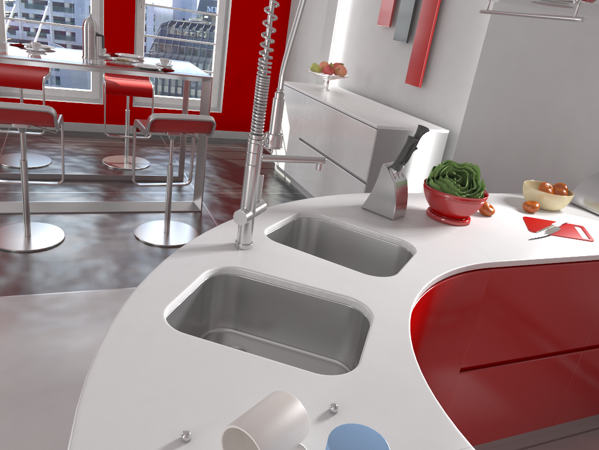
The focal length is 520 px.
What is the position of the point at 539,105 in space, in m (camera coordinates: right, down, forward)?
(1.32, -0.66, 2.85)

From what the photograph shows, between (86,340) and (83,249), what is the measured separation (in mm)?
934

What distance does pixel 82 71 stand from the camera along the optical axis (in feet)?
17.9

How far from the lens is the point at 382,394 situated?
0.93m

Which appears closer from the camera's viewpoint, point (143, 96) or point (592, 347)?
point (592, 347)

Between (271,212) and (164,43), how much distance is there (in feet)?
15.2

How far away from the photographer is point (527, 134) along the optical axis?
115 inches

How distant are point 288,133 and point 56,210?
216 centimetres

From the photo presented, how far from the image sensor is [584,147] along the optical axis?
261 cm

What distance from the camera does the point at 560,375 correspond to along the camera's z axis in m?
1.98

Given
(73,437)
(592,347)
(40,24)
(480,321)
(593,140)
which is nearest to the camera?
(73,437)

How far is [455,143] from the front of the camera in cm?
377

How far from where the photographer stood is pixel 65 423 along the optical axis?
1.88 metres

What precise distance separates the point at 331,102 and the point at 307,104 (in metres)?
0.38

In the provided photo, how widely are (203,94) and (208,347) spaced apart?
297 centimetres

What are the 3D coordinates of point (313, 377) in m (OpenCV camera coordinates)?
(0.03, 0.28, 0.94)

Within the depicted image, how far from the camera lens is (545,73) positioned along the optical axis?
281 centimetres

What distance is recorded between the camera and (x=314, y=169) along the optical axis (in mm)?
4357

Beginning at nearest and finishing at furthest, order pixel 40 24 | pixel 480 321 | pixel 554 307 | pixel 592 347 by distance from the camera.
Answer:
pixel 480 321 → pixel 554 307 → pixel 592 347 → pixel 40 24

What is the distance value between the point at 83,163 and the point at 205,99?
1597mm

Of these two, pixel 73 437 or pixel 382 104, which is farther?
pixel 382 104

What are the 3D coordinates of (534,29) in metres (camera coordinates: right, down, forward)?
(1.30, -1.08, 2.87)

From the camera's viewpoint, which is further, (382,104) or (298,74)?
(298,74)
